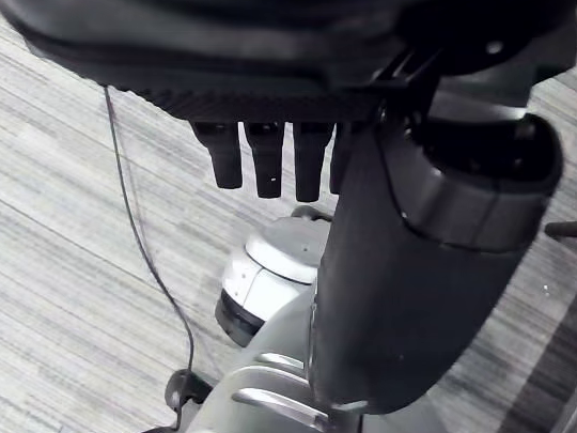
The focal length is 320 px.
Of pixel 347,296 and pixel 20,196, the one with the larger depth is pixel 20,196.
Between pixel 347,296 and pixel 469,387, the distance is 69.8 cm.
The camera sees pixel 532,268 at a depth of 57.9 cm.
Between pixel 152,156 and pixel 20,196, the distance is 25.8 cm.
From where the picture was taken, pixel 14,166 is about 65.0 cm away.
The 3D distance between pixel 178,397 and pixel 14,166 comes to 52.5 cm.
In camera coordinates, pixel 469,387 has a depth of 59.6 cm.
The photo places pixel 178,397 at a depth of 58.8 cm.
